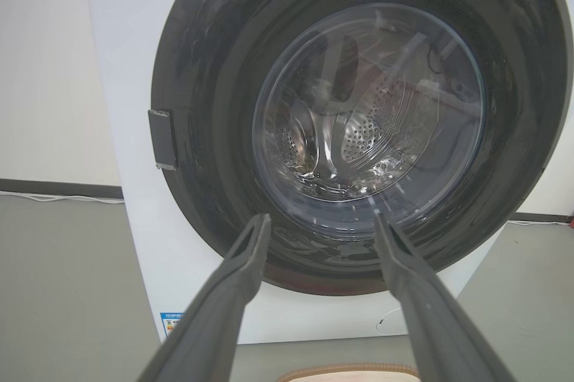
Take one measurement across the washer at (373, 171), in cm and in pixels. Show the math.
Actual size ≈ 53.9 cm
Opposite edges: (119, 171), (541, 171)
Size in the image = 541 − 119 = 422 px
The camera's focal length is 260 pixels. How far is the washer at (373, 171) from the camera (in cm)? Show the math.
Distance = focal length × actual size / size in the image = 260 × 53.9 / 422 = 33.2 cm
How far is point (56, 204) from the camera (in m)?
0.79
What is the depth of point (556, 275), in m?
0.83
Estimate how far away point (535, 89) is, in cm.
28.8
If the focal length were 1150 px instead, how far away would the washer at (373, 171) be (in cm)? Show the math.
Distance = focal length × actual size / size in the image = 1150 × 53.9 / 422 = 146.9 cm
